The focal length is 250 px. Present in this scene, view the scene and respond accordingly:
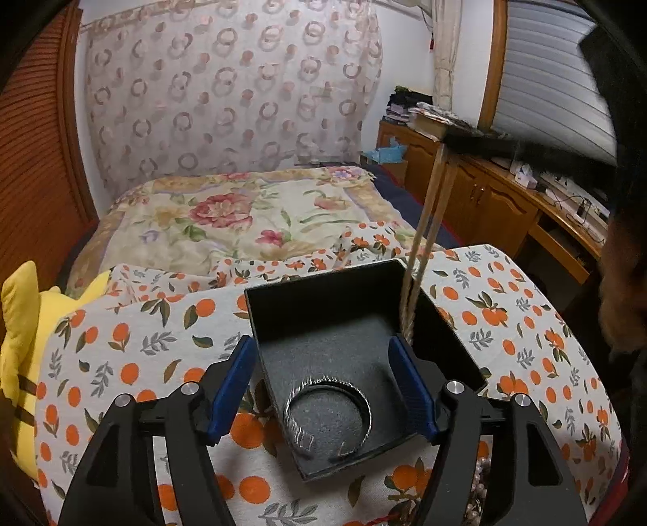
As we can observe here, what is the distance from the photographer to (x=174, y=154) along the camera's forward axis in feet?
4.772

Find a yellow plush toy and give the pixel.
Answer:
(20,336)

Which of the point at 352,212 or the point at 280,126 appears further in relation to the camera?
the point at 280,126

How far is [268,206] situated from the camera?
0.937 meters

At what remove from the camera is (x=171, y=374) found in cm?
16.5

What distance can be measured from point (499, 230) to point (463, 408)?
56.75 inches

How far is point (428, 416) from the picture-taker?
65 millimetres

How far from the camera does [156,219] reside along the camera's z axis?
78.6 centimetres

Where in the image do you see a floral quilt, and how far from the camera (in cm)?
[242, 218], 85.6 cm

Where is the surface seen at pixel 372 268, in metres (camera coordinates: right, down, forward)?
(0.040, -0.006, 0.198)

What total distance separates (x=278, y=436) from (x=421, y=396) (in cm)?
12.0

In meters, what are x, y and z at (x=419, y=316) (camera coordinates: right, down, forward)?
(0.077, 0.033, 0.188)

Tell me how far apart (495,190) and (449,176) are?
54.36 inches

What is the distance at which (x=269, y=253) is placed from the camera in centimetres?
70.7

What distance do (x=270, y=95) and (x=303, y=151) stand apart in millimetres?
548

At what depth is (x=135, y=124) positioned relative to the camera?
1.145 m

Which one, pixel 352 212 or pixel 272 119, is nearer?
pixel 352 212

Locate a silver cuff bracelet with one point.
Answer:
(328, 416)

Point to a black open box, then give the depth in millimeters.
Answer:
[438,323], 169 millimeters

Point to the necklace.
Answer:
(425, 239)

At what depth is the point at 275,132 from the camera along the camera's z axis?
1663 mm

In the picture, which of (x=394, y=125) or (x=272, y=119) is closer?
(x=272, y=119)
